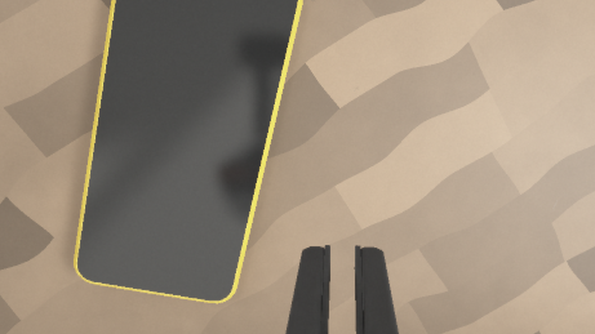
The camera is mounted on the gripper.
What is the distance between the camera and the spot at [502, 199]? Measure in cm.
21.8 cm
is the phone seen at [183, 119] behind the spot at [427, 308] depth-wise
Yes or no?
no
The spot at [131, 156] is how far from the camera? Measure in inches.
7.6 in
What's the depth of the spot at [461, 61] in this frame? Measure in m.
0.201 m
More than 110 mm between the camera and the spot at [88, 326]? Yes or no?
yes
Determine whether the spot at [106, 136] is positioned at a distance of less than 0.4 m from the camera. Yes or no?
yes
